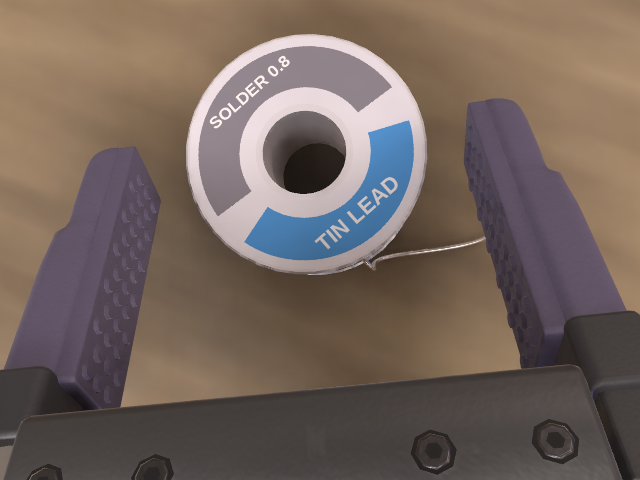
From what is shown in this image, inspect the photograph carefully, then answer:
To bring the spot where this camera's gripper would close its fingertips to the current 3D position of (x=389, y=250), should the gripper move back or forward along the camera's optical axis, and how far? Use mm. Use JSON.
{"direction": "forward", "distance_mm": 26}

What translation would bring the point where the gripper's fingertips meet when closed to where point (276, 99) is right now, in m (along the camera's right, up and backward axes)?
(-0.006, 0.011, 0.002)

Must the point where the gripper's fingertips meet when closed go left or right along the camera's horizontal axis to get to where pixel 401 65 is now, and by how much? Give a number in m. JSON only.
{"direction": "right", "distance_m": 0.025}

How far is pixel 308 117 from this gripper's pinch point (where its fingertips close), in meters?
0.009

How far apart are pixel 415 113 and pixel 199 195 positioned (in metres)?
0.05

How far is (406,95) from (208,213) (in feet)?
0.16

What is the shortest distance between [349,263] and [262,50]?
5.0cm

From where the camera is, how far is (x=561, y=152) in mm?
152

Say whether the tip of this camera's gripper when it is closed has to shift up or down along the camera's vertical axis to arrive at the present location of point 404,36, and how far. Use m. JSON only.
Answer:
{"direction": "up", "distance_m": 0.035}

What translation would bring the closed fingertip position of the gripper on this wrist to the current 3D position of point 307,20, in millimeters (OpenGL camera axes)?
(0, 40, -31)

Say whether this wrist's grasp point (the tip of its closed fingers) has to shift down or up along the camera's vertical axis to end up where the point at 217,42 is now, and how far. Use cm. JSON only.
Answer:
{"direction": "up", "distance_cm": 3.5}

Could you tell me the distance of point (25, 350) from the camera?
9.3 centimetres

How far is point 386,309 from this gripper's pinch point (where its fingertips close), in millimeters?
49

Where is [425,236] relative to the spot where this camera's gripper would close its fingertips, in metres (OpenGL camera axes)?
(0.031, -0.018, -0.025)

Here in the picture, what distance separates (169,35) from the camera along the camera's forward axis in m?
0.16

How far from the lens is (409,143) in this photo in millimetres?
124

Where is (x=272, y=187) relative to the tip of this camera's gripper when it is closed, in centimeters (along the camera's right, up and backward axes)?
(-0.7, -0.8, 0.2)

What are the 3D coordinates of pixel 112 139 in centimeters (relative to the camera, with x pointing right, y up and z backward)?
(-5.7, 2.8, -16.3)

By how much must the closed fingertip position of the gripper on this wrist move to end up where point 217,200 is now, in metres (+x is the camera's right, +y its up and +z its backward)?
(-0.019, -0.010, 0.002)

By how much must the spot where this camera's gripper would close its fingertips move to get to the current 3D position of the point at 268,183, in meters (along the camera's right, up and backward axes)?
(-0.008, -0.007, 0.002)
